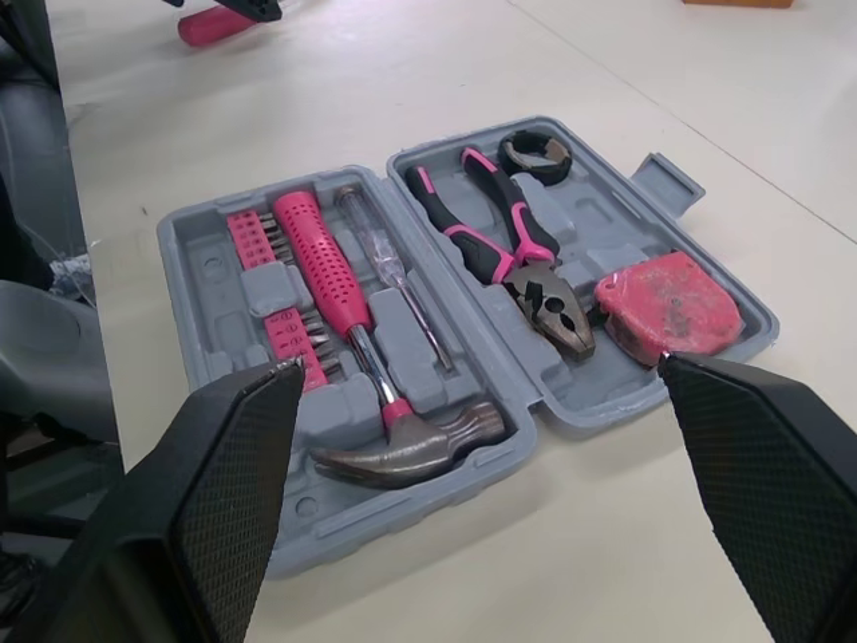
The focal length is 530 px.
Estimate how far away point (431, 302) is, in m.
0.253
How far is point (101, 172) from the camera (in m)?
0.338
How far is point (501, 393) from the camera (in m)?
0.217
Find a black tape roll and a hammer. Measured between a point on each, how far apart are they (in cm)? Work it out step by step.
Black tape roll: at (533, 144), depth ≈ 33.7 cm
Hammer: at (421, 452), depth ≈ 20.1 cm
Offset across the image ≈ 17.7 cm
Depth offset = 33.7 - 20.1 = 13.6 cm
Distance = √(offset across the image² + depth offset²) = √(17.7² + 13.6²) = 22.3 cm
